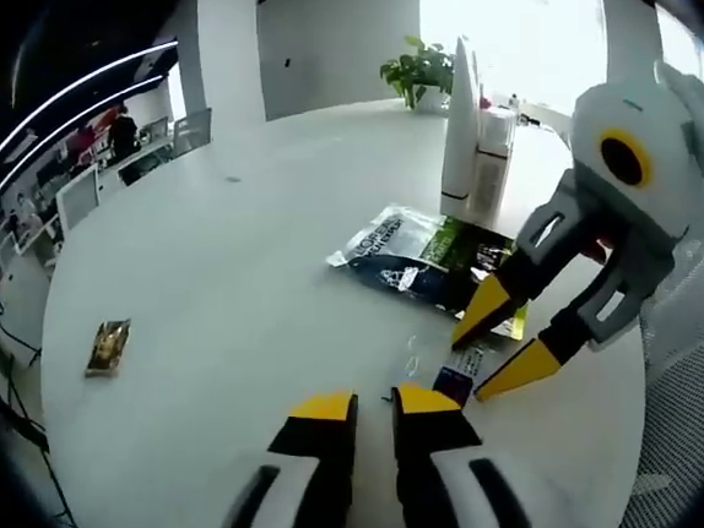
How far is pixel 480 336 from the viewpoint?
14.0 cm

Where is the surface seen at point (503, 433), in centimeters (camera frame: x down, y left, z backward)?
(9.0, -7.9, -9.8)

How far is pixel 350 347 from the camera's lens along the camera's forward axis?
0.15 metres

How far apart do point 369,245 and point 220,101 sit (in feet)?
9.17

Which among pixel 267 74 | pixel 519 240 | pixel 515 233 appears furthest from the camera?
pixel 267 74

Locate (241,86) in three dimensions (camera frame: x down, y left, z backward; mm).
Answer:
(-1885, 1212, -2096)

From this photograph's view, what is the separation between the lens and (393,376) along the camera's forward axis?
13.5cm

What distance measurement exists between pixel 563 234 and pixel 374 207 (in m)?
0.20

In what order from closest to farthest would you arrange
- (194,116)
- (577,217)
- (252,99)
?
(577,217) < (194,116) < (252,99)

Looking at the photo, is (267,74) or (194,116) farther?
(267,74)

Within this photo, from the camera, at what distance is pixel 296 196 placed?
318 mm

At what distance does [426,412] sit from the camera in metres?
0.08

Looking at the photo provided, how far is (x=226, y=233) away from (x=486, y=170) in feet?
0.90

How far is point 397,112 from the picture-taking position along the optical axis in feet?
2.98

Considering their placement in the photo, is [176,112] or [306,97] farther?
[176,112]

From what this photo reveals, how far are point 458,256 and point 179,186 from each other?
53.0 centimetres

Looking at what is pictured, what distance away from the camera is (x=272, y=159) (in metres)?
0.46

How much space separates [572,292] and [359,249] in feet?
0.64

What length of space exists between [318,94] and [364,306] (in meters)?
3.21

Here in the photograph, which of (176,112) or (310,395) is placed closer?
(310,395)

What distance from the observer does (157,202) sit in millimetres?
391

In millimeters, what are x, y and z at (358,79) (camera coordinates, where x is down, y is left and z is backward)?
(-1983, -38, -2264)

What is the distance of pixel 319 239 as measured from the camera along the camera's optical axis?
24.1cm
